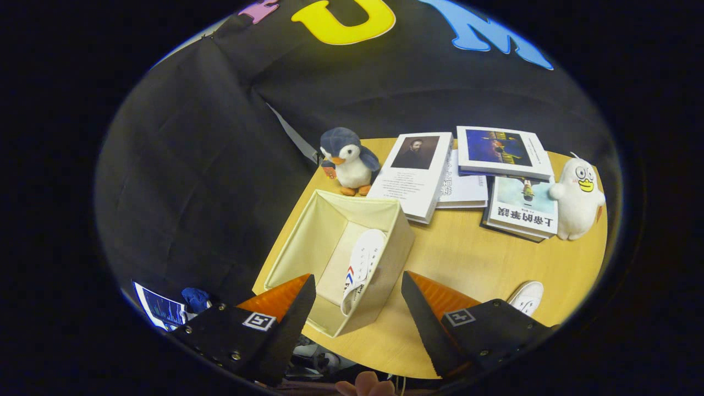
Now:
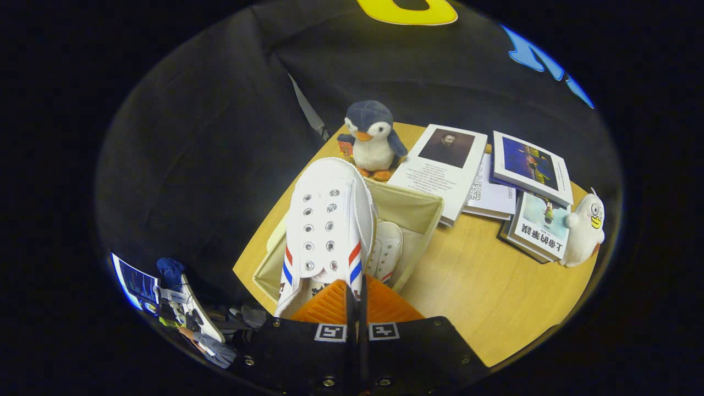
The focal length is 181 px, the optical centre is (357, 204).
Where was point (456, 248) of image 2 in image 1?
[440, 242]
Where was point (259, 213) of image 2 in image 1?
[272, 240]
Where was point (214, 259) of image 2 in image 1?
[235, 286]
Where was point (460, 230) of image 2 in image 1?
[442, 225]
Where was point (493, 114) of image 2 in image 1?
[460, 109]
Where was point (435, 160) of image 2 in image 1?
[405, 167]
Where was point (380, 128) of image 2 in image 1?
[349, 151]
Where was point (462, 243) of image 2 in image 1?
[445, 237]
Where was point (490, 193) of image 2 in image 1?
[461, 185]
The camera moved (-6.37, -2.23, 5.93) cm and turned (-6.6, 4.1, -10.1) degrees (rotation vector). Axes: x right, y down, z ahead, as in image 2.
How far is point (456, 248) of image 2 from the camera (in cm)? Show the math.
Same point in image 1: (440, 242)
Lens distortion: too large to triangulate
Depth by eye ≈ 32.6 cm
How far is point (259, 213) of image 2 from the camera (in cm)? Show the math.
Same point in image 1: (272, 240)
Lens distortion: too large to triangulate
Depth by eye ≈ 88.6 cm
